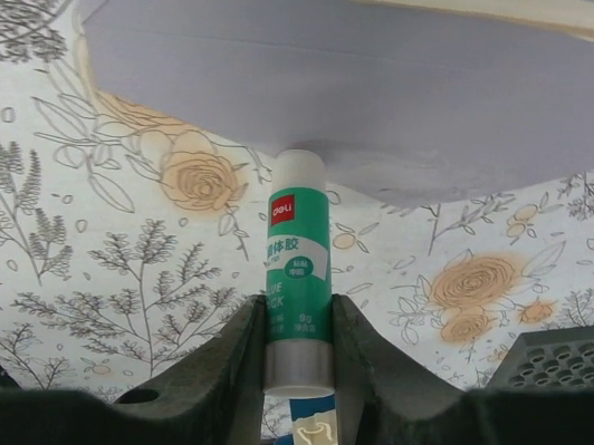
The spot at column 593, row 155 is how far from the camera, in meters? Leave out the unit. 0.182
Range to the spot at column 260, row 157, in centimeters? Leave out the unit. 16.5
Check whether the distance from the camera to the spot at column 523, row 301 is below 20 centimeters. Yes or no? No.
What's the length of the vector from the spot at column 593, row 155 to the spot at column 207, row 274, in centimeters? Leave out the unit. 16.0
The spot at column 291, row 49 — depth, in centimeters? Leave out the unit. 14.0
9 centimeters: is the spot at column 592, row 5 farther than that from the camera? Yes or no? Yes.
